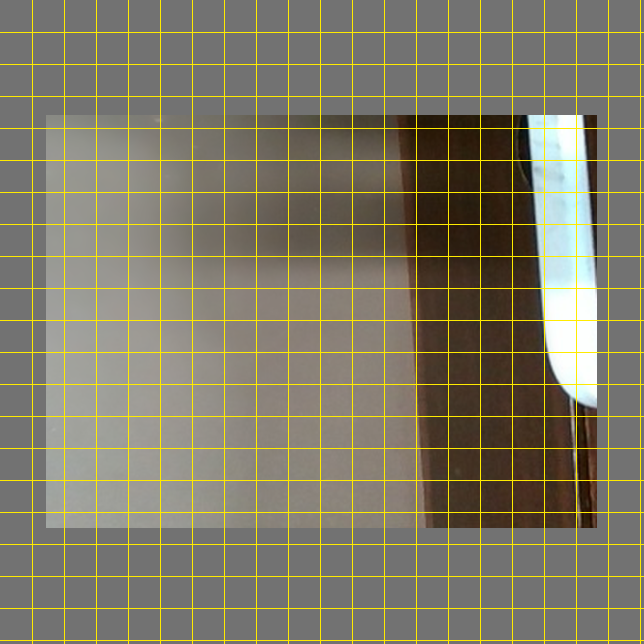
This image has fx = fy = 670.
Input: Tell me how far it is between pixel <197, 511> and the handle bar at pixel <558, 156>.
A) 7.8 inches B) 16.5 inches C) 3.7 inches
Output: A) 7.8 inches
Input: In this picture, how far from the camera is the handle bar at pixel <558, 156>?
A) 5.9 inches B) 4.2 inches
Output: A) 5.9 inches
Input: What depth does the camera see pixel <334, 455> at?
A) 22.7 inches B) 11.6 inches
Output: B) 11.6 inches
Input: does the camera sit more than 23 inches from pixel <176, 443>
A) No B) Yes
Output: A) No
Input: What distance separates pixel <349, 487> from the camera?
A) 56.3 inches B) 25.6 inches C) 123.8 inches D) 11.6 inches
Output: D) 11.6 inches
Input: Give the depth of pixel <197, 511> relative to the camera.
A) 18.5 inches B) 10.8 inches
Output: B) 10.8 inches
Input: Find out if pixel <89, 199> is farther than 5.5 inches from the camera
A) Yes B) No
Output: A) Yes
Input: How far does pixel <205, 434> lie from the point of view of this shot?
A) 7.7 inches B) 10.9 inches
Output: B) 10.9 inches
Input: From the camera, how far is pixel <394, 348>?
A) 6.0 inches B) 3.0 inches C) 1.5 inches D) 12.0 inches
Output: D) 12.0 inches
